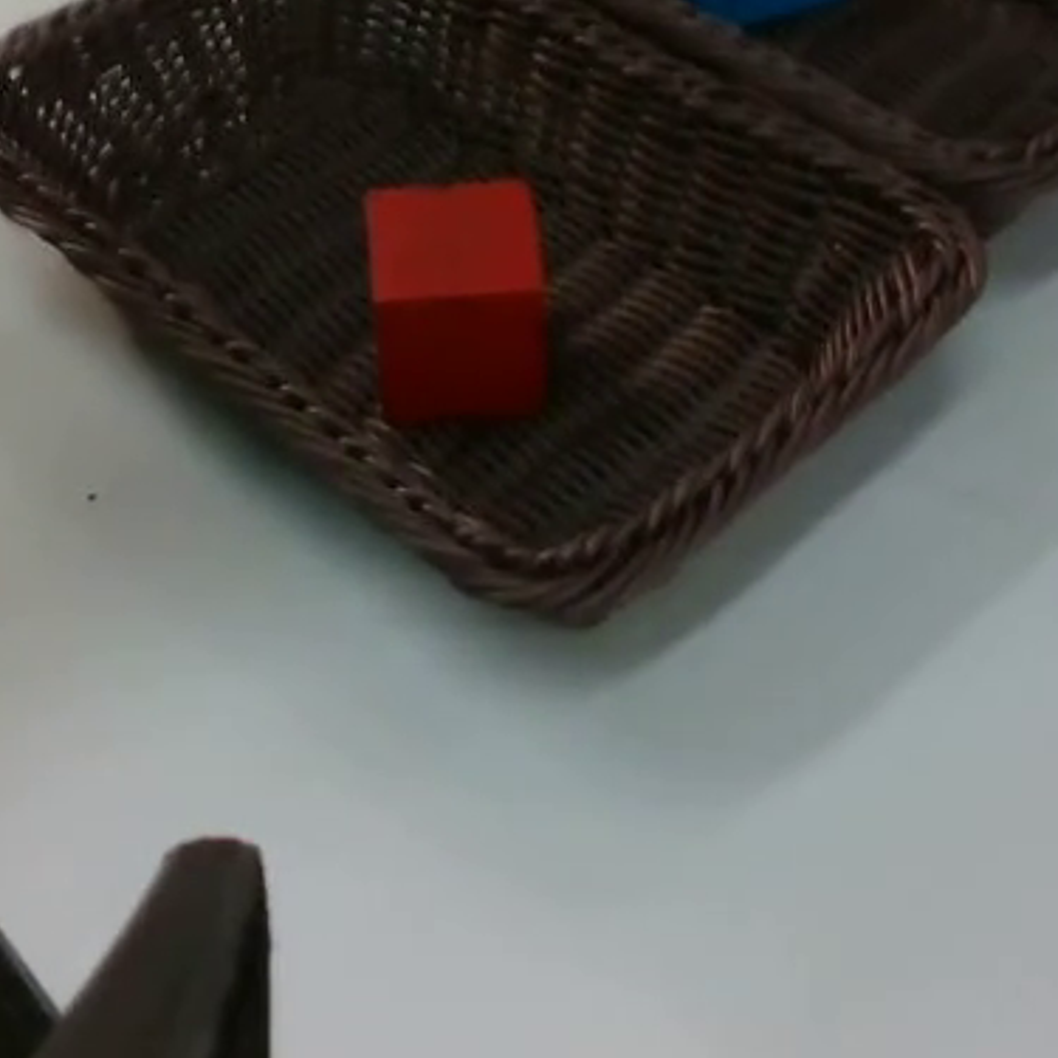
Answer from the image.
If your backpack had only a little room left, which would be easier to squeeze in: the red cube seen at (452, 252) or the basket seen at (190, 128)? The red cube
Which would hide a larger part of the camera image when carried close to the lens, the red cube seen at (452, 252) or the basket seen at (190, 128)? The basket
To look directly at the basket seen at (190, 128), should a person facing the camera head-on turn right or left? Right
